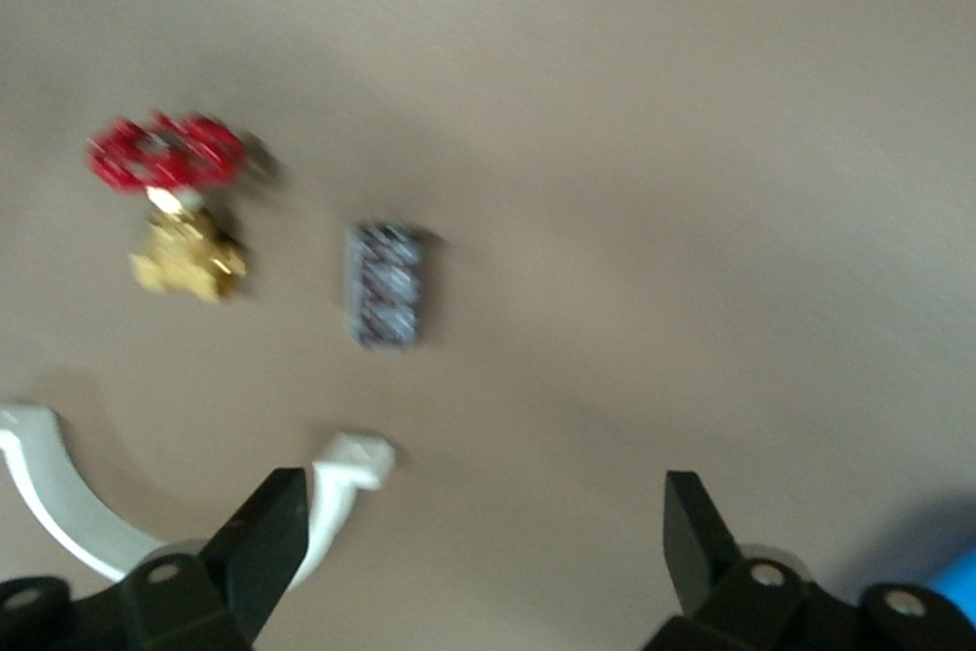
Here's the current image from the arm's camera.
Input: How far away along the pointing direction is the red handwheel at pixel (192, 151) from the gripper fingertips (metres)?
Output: ~0.078 metres
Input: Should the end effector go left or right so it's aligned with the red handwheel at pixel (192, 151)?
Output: Left
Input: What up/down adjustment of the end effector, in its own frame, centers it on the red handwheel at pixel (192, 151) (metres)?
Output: 0.099 metres up
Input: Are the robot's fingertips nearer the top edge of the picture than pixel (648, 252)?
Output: No
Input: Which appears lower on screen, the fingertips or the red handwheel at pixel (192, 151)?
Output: The fingertips
